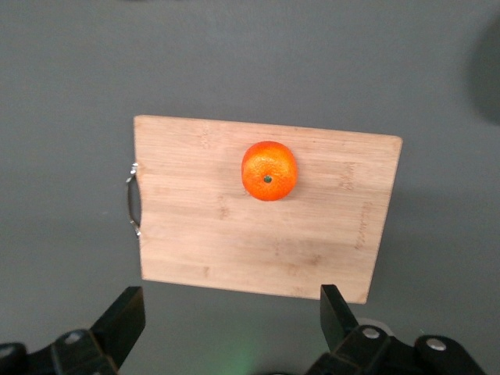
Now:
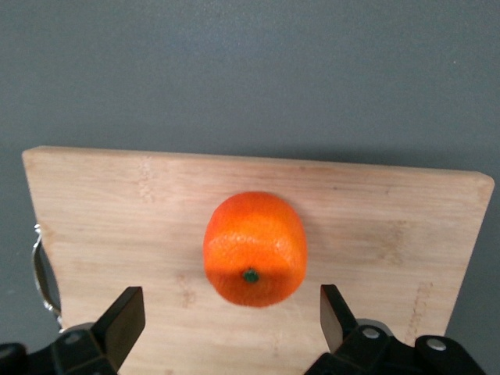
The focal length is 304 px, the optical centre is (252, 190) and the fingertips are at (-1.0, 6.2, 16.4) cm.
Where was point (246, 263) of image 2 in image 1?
[266, 171]
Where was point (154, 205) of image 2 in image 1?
[209, 150]
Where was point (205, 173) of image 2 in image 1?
[240, 131]
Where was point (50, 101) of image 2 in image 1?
[152, 88]
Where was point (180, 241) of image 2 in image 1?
[223, 173]
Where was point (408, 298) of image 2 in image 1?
[357, 213]
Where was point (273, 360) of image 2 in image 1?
[274, 258]
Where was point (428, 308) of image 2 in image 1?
[370, 220]
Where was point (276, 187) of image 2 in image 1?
[281, 140]
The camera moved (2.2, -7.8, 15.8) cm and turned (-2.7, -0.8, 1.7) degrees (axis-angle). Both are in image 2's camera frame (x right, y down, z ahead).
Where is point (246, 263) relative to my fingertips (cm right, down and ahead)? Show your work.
Match in image 1: (266, 171)
Lens distortion: small
With the camera's turn undone = (266, 171) rotated by (2.7, 0.8, -1.7) degrees = (270, 156)
Disparity in y = 156 − 263 = -107 px
Pixels from centre = 156 − 190 = -34 px
Depth = (focal length × move down − pixels from centre × move ahead) ÷ disparity = (304 × (-7.8) − (-34) × 15.8) ÷ (-107) = (-2371.2 − (-537.2)) ÷ (-107) = -1834 ÷ (-107) = 17.1 cm
Right of the camera = (x − centre x) × depth ÷ focal length = (246 − 252) × 17.1 ÷ 304 = -0.3 cm
Down from the camera = (y − centre y) × depth ÷ focal length = (263 − 190) × 17.1 ÷ 304 = 4.1 cm
Offset = (right, down, depth) − fingertips = (-0.3, 4.1, 17.1) − (-1.0, 6.2, 16.4) = (0.7, -2.1, 0.7) cm
Is that point where the fingertips would close? no
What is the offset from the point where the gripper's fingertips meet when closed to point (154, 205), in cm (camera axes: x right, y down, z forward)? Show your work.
Match in image 1: (209, 150)
Lens distortion: small
With the camera's turn undone = (209, 150) rotated by (2.7, 0.8, -1.7) degrees = (212, 137)
Disparity in y = 137 − 205 = -68 px
Pixels from centre = 137 − 190 = -53 px
Depth = (focal length × move down − pixels from centre × move ahead) ÷ disparity = (304 × (-7.8) − (-53) × 15.8) ÷ (-68) = (-2371.2 − (-837.4)) ÷ (-68) = -1533.8 ÷ (-68) = 22.6 cm
Right of the camera = (x − centre x) × depth ÷ focal length = (154 − 252) × 22.6 ÷ 304 = -7.3 cm
Down from the camera = (y − centre y) × depth ÷ focal length = (205 − 190) × 22.6 ÷ 304 = 1.1 cm
Offset = (right, down, depth) − fingertips = (-7.3, 1.1, 22.6) − (-1.0, 6.2, 16.4) = (-6.3, -5.1, 6.2) cm
Is that point where the fingertips would close? no
